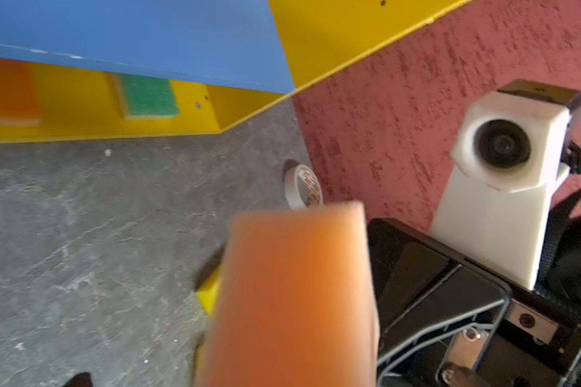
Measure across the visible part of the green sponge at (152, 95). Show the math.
True size ≈ 6.3 cm
Opposite edges: (120, 96), (174, 95)
Size in the image = √((174 - 120)² + (96 - 95)²) = 54 px
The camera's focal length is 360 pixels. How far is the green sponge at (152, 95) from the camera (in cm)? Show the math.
Depth = focal length · true size / size in the image = 360 · 6.3 / 54 = 42.0 cm
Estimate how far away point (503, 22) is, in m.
0.599
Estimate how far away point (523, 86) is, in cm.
15.1
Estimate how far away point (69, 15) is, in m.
0.217
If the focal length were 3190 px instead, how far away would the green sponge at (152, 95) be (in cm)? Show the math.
Depth = focal length · true size / size in the image = 3190 · 6.3 / 54 = 372.2 cm
